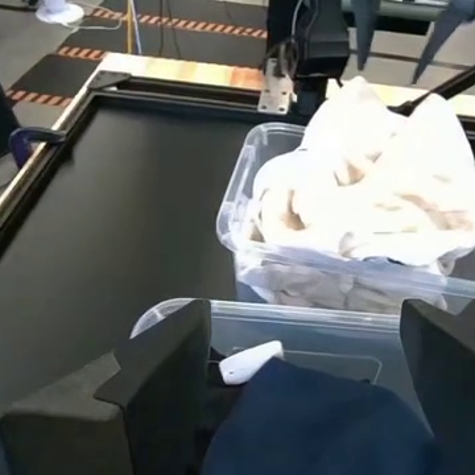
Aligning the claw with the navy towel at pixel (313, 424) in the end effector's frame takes 0.8 in to the right and 6.6 in down.
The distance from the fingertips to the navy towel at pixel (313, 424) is 8.7 in.
